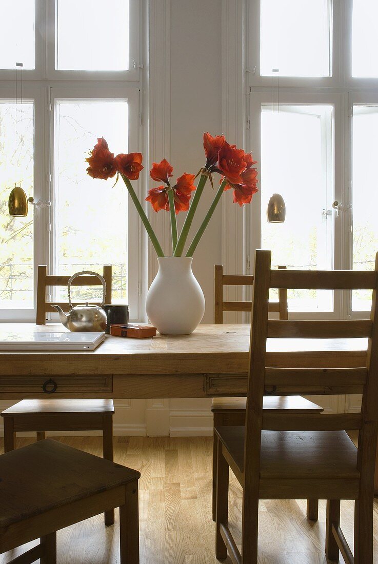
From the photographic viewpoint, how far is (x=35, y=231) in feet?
10.1

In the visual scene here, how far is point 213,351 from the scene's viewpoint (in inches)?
53.2

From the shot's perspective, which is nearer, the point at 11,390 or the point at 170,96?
the point at 11,390

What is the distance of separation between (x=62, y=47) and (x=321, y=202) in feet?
6.31

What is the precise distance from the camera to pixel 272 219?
8.52 ft

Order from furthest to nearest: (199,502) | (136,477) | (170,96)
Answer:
(170,96) > (199,502) > (136,477)

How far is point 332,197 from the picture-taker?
124 inches

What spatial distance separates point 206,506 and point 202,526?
16 cm

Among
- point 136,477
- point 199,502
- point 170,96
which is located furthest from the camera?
point 170,96

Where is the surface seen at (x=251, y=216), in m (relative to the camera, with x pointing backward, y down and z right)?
(-3.11, -0.41, 0.40)

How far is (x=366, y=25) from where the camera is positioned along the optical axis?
10.5ft

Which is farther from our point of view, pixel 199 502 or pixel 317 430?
pixel 199 502

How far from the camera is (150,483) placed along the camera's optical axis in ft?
7.48

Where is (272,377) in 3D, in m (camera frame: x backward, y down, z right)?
(-1.19, 0.23, 0.20)

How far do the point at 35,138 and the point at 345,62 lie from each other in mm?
2032

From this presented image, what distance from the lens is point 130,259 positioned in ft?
10.2

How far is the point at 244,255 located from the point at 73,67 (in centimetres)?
160

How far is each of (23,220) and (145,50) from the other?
4.29ft

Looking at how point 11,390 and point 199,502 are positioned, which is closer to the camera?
point 11,390

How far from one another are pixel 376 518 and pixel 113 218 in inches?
85.4

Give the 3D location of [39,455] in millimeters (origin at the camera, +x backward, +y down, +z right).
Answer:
(-1273, 448, -386)

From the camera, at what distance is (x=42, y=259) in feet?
10.1

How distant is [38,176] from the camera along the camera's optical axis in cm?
307
